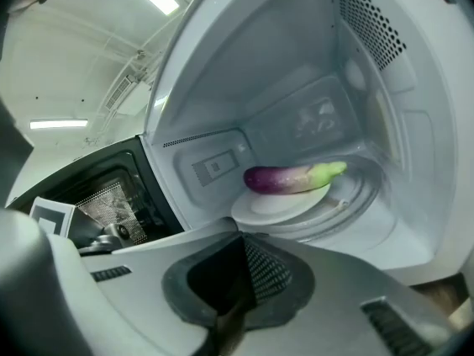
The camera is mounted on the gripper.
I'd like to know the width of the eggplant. 3.1 centimeters
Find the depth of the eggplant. 17.8 centimeters
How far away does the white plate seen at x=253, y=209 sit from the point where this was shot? 17.0 centimeters
